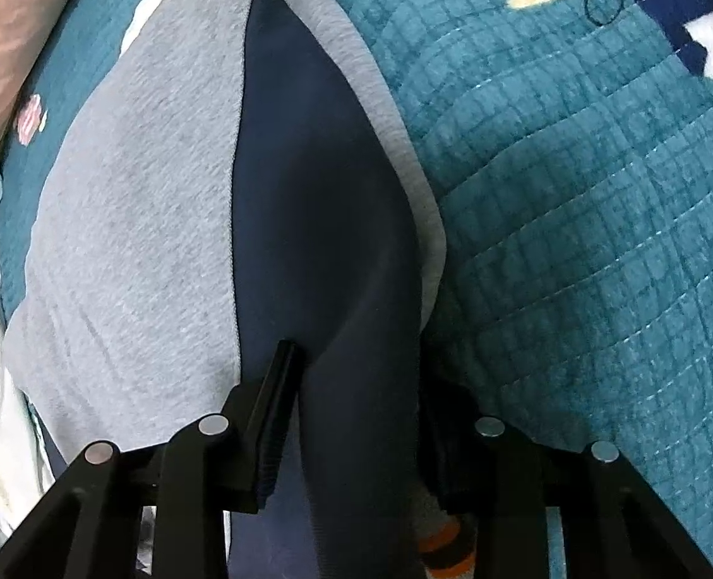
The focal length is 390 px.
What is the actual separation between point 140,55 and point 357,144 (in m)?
0.128

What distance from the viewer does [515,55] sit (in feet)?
0.281

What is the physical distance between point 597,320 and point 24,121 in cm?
55.4

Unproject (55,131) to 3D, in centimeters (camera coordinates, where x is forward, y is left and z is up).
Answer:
(25.0, 27.0, 13.5)

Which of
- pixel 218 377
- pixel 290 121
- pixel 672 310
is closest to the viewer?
pixel 672 310

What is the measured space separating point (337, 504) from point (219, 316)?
8.7cm

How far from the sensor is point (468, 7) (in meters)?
0.089

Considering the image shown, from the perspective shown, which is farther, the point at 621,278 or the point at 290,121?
the point at 290,121

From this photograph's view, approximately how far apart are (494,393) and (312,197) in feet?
0.257

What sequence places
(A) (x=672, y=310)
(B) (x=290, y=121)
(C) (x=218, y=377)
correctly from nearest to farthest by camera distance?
(A) (x=672, y=310) → (B) (x=290, y=121) → (C) (x=218, y=377)

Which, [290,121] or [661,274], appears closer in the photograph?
[661,274]

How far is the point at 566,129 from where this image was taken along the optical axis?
0.083 metres

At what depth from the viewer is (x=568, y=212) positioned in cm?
8.7

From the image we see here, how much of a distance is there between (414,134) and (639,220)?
0.218ft

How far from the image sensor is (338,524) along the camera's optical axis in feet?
0.262

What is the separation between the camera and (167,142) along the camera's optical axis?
14.5cm

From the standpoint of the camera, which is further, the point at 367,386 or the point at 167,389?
the point at 167,389

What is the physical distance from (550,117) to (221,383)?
14.5cm

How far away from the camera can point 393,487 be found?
82mm

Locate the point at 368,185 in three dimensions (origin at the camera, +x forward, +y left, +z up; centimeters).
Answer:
(10.4, -0.3, 2.8)

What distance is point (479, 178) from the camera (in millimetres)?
97

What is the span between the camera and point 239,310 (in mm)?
137

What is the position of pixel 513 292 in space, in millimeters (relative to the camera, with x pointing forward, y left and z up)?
(97, -41, -1)
